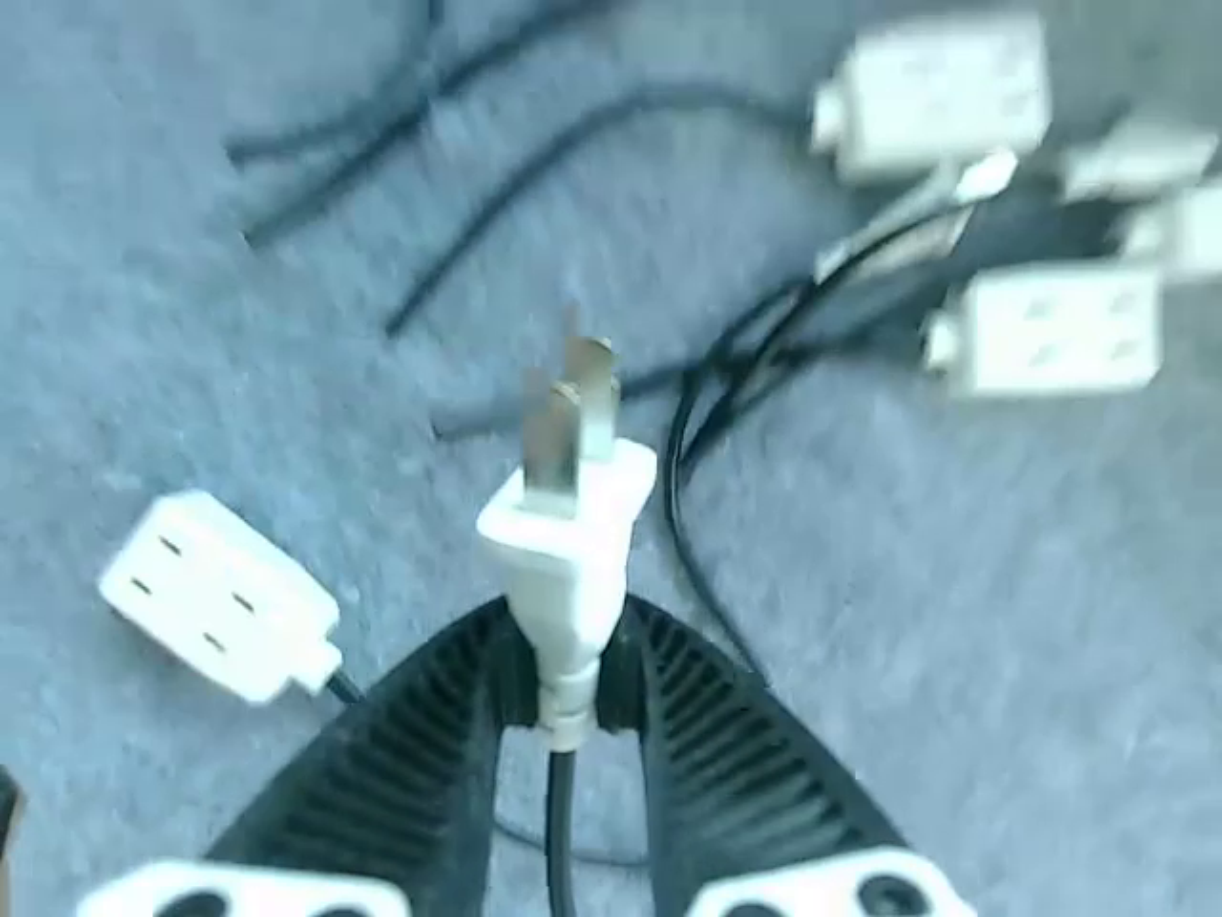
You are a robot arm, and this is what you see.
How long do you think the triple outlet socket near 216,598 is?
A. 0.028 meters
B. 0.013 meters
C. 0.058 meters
C. 0.058 meters
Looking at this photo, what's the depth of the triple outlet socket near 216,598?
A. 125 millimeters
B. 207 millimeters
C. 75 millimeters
B. 207 millimeters
